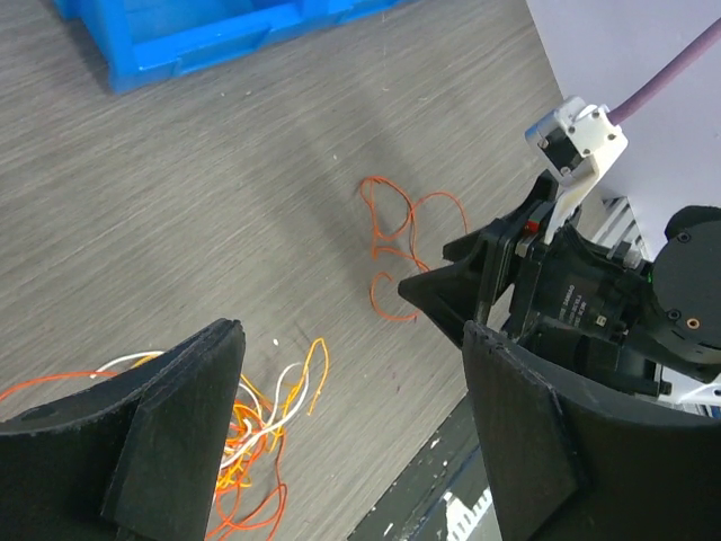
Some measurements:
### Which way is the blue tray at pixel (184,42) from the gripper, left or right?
left

